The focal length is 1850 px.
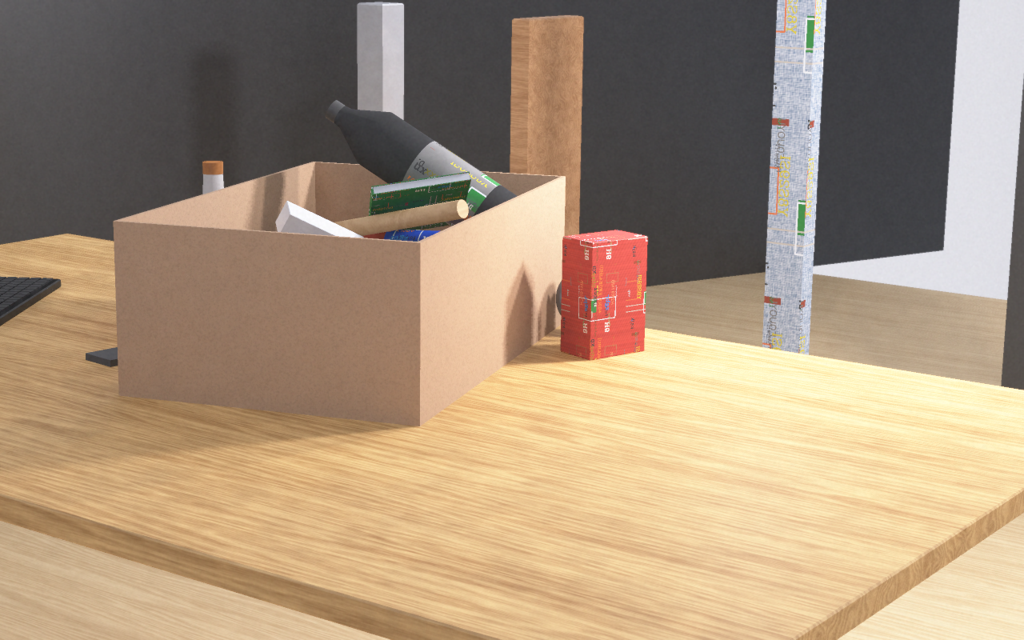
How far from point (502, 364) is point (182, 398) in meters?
0.441

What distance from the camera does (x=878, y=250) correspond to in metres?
7.515

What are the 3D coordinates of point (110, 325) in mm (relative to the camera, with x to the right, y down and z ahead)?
(-585, 8, 2685)

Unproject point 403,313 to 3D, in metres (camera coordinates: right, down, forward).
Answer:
(-0.127, -0.008, 2.157)

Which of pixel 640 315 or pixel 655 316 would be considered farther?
pixel 655 316

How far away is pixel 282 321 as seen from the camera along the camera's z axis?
2208 mm

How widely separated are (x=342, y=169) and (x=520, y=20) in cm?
205.3

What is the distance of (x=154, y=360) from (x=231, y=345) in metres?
0.110

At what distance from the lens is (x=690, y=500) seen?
6.293ft

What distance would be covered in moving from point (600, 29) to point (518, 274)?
164.21 inches

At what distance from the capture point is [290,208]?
2387 millimetres

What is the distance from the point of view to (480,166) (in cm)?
638.0

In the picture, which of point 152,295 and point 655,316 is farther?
point 655,316

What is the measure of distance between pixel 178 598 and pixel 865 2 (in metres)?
4.452

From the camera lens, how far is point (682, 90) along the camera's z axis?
22.323 ft

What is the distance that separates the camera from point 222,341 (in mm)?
2238

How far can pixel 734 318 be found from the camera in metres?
6.358

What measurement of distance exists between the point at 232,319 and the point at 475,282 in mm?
314

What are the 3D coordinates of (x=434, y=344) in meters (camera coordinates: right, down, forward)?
(-0.092, 0.029, 2.207)

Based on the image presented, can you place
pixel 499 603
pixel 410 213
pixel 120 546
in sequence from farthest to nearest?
pixel 410 213
pixel 120 546
pixel 499 603

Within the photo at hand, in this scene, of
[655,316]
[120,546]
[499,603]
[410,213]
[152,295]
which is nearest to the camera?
[499,603]

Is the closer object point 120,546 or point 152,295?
point 120,546

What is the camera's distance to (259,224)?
2633 millimetres
